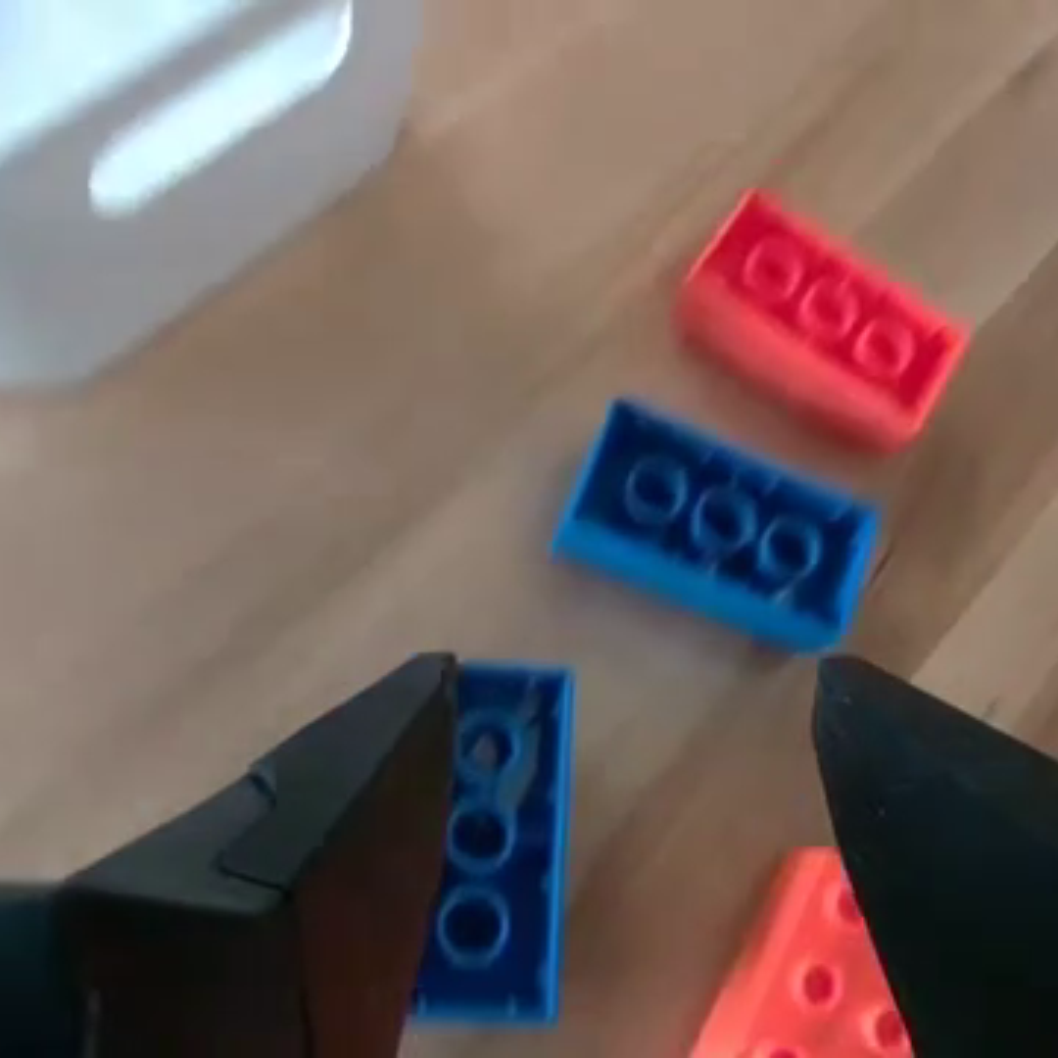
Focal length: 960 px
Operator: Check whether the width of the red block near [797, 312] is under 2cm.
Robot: no
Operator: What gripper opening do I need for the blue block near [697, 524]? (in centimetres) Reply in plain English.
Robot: About 3.5cm, judging by the image.
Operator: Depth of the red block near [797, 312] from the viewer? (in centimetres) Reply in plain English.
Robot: 22.3cm, roughly.
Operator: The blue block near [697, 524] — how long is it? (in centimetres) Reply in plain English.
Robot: Best guess, 6.5cm.
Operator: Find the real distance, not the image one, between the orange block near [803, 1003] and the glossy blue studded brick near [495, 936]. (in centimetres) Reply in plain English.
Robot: Best guess: 6.0cm.
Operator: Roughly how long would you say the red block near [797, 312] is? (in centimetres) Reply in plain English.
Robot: Probably 6.4cm.
